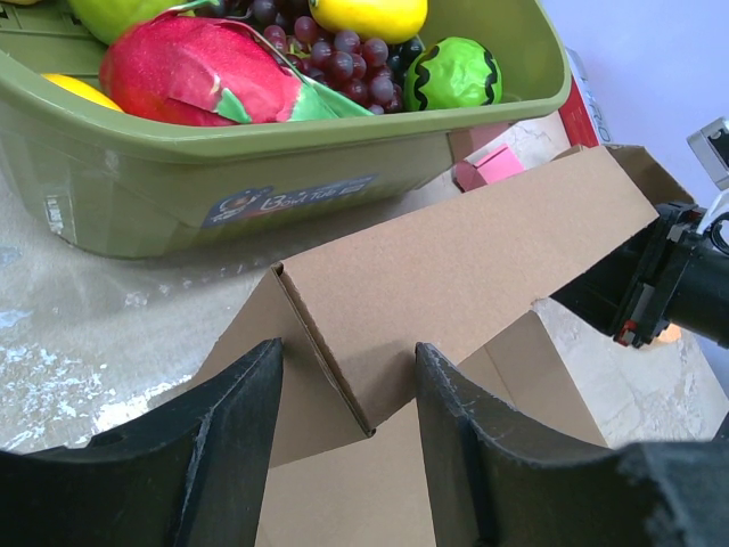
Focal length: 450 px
### How far left or right of the fingertips is the box @ (350, 304)? Use a full sentence.
The off-center distance of the box @ (350, 304) from the gripper centerline is 0.1 cm to the right.

### How far must the end effector move forward until its tips are level with the box @ (350, 304)? Use a full sentence.
The forward distance from the fingertips along the approach axis to the box @ (350, 304) is 1.0 cm.

